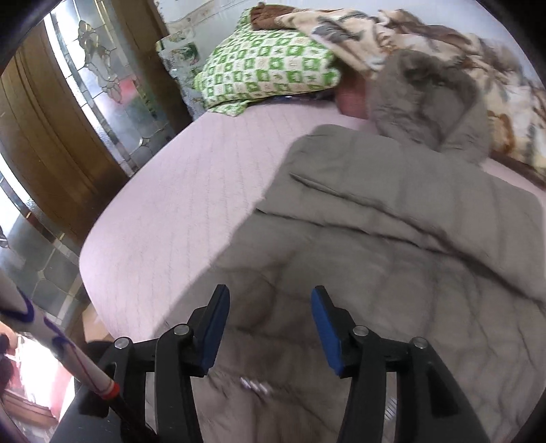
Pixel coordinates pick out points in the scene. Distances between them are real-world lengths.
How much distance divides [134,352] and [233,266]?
0.570ft

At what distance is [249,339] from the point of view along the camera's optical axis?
6.94 inches

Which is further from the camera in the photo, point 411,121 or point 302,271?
point 411,121

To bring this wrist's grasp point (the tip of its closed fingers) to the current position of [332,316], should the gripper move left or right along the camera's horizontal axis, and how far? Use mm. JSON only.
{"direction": "right", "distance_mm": 26}

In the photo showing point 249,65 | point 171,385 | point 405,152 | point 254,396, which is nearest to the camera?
point 171,385

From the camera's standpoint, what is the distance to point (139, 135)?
0.80 meters

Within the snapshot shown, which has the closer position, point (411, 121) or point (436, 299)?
point (436, 299)

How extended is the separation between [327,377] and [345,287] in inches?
3.36

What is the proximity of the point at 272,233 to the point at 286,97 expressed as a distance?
0.53 meters

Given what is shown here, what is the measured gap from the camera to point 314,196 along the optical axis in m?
0.24

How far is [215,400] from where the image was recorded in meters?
0.15

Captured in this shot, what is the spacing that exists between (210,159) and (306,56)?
1.138ft

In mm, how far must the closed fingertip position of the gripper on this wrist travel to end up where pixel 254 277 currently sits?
90

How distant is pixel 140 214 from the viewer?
405 mm

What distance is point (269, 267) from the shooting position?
220mm

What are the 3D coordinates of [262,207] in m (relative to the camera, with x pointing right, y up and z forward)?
(-0.009, 0.036, 0.268)

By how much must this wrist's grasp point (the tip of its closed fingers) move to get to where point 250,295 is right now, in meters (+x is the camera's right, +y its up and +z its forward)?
(-0.021, -0.024, 0.076)

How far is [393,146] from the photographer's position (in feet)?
0.75

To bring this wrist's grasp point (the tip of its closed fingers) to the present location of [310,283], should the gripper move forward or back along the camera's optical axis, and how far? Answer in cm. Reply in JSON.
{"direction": "forward", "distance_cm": 6.9}

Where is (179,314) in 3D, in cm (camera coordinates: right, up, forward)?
(-10.5, -9.2, 21.6)

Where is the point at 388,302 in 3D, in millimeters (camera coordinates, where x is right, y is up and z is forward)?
(111, -63, 167)

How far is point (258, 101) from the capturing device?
595 mm

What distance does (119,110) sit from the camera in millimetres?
660

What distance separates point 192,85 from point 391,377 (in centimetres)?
115.9

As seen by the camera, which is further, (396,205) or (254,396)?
(396,205)

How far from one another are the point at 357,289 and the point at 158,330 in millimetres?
248

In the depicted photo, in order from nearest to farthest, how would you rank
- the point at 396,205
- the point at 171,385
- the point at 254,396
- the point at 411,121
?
the point at 171,385 < the point at 254,396 < the point at 396,205 < the point at 411,121
